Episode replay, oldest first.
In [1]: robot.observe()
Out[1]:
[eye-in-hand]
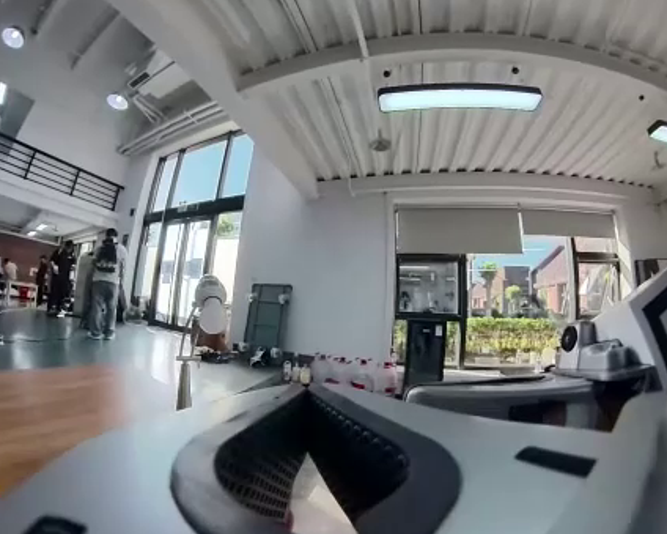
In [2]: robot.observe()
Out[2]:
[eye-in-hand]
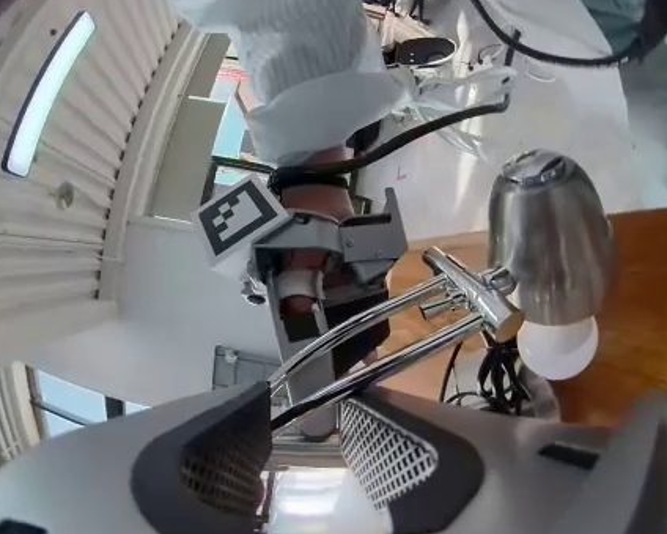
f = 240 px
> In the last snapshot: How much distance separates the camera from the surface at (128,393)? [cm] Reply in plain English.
It's 218 centimeters away.
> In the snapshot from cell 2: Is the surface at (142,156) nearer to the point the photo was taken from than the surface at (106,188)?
nope
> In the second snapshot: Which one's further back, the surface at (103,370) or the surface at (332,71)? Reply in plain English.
I'd go with the surface at (103,370).
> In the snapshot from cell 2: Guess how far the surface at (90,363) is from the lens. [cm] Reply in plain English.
Looks like 202 centimeters.
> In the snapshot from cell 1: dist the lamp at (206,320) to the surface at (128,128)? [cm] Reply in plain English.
807 centimeters or so.
